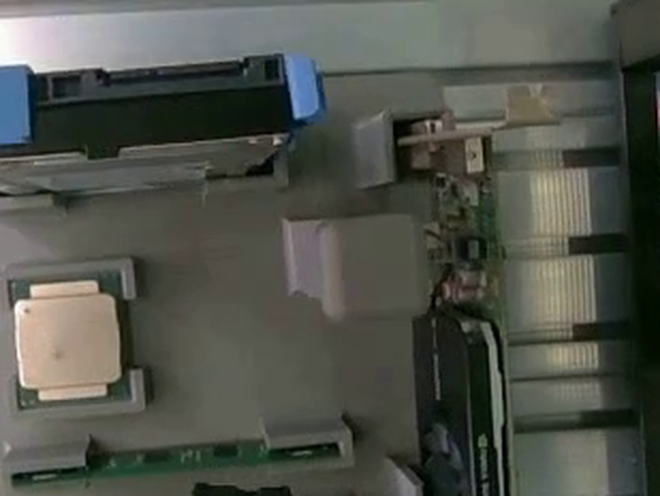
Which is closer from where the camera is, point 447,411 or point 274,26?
point 447,411

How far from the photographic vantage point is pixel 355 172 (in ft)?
1.240

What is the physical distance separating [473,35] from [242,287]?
15.5cm

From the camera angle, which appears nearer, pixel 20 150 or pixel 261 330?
pixel 20 150

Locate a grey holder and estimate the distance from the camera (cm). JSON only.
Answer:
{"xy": [227, 347], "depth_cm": 36.9}

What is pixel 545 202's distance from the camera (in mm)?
400

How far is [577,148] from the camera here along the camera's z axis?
1.318ft

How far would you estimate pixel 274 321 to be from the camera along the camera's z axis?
372 mm

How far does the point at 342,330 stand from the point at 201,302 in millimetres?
63

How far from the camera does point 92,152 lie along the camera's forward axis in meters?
0.214

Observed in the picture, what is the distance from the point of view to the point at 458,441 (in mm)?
323

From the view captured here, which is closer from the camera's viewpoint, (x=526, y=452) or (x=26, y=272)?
(x=26, y=272)

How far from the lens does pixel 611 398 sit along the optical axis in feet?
1.337

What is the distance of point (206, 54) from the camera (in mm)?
371

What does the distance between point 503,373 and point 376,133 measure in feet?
0.347

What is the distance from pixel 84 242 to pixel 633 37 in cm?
25.2

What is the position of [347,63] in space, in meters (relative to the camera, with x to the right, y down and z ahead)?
(0.007, -0.084, 0.381)

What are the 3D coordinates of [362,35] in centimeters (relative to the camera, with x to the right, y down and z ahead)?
(1.4, -9.6, 38.3)
